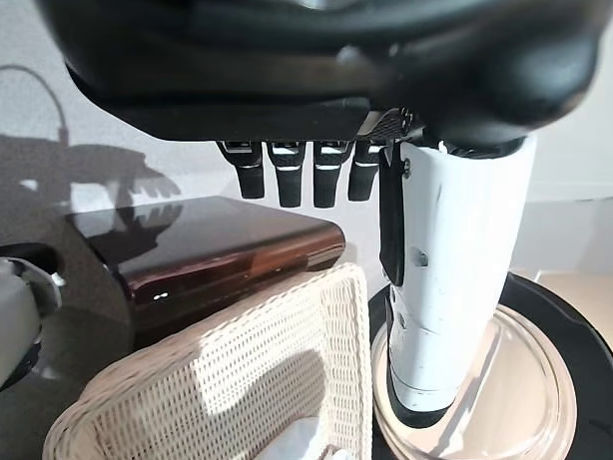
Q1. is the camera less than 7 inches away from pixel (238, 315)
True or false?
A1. False

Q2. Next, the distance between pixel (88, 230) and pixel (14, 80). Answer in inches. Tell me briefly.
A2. Around 9.5 inches.

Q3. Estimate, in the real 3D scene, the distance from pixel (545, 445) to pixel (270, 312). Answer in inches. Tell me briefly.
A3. Straight line: 15.7 inches.

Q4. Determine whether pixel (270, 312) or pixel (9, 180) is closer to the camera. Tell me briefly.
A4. Pixel (270, 312) is closer.

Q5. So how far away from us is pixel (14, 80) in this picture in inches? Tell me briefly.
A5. It's roughly 17.6 inches from the lens.

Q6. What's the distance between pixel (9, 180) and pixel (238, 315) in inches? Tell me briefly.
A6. Best guess: 16.9 inches.

